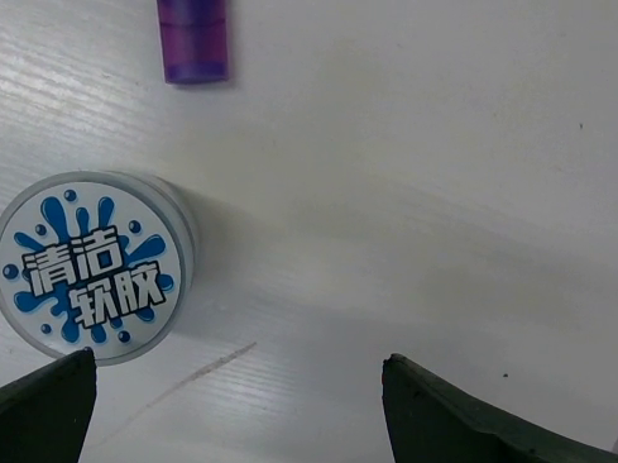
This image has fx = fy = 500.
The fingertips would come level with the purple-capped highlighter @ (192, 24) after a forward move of 5 inches.
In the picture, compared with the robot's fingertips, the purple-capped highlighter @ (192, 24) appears higher.
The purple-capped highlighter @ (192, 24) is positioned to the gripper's left.
